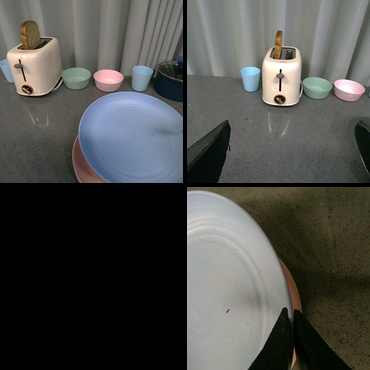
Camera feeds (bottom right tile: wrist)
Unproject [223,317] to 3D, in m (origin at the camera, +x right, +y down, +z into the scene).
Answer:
(-0.051, 0.036, 0.138)

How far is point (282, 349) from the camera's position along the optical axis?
6.6cm

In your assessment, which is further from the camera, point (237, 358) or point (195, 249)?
point (195, 249)

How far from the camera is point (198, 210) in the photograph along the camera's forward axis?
14.4cm

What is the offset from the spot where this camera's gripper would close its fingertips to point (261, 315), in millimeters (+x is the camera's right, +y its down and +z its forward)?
(-19, 7, 26)

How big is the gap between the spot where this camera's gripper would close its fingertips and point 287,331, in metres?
0.023

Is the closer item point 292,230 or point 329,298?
point 329,298

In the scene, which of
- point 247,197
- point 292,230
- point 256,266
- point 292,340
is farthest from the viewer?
point 247,197

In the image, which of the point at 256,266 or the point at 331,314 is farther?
the point at 331,314

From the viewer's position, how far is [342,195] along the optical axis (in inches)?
7.76

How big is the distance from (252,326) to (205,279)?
0.068m

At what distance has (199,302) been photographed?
0.150 m

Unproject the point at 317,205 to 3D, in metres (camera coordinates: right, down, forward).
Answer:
(0.053, -0.099, 0.207)

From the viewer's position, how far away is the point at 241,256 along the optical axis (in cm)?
13.6

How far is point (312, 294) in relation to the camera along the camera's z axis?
0.189 metres

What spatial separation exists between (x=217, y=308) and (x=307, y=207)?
0.577 ft

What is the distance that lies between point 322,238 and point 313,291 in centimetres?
6.9

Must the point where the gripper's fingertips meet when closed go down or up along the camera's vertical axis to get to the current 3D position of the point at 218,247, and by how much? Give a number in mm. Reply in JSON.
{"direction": "up", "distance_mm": 54}

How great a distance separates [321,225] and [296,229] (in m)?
0.034

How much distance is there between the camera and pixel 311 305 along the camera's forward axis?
187mm

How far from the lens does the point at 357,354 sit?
161 millimetres

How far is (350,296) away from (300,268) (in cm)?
6.8

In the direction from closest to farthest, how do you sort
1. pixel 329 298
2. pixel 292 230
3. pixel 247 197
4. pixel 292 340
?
pixel 292 340, pixel 329 298, pixel 292 230, pixel 247 197

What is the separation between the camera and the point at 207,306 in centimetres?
14.6

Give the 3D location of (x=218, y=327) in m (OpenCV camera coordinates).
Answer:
(-0.056, 0.046, 0.139)

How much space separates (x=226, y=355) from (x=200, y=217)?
0.444ft

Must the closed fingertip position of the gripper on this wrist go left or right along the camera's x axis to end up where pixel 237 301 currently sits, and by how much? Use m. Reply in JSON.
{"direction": "left", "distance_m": 0.042}
